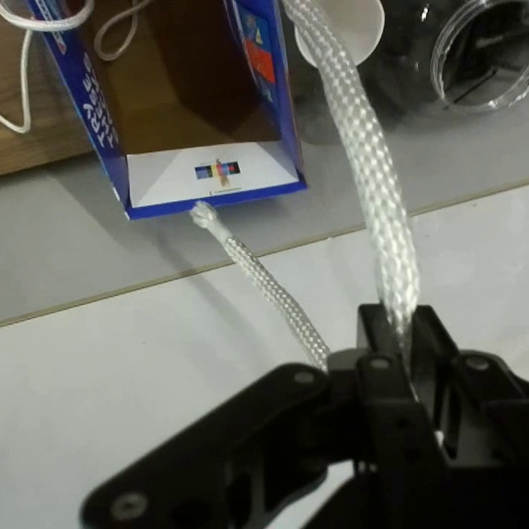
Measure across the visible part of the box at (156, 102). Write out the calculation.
Physical size ≈ 16.3 cm
Edge pixels: (80, 115), (287, 82)
Size in pixels = √((287 − 80)² + (115 − 82)²) = 210 px
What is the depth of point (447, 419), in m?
0.132
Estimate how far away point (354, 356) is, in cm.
14.0
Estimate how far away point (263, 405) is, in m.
0.109
